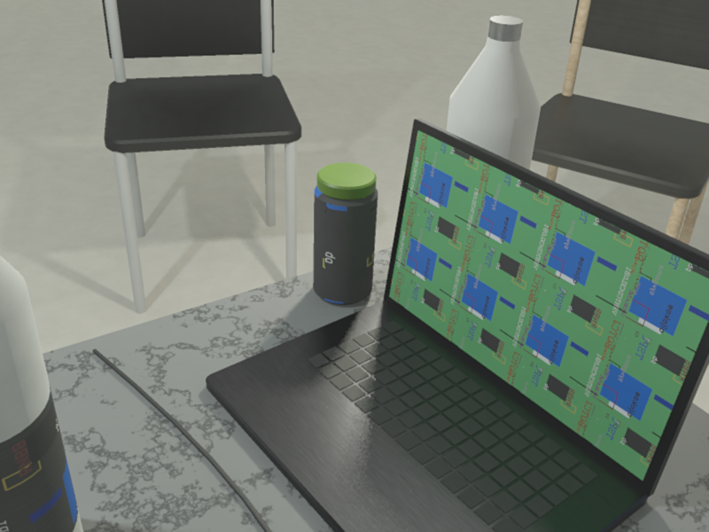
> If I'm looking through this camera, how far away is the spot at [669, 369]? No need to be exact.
58 centimeters
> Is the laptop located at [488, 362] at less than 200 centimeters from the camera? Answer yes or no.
yes
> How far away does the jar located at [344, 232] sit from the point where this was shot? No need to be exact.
79 centimeters
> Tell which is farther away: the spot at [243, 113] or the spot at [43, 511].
the spot at [243, 113]
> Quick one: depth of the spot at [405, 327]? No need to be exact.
80 centimeters
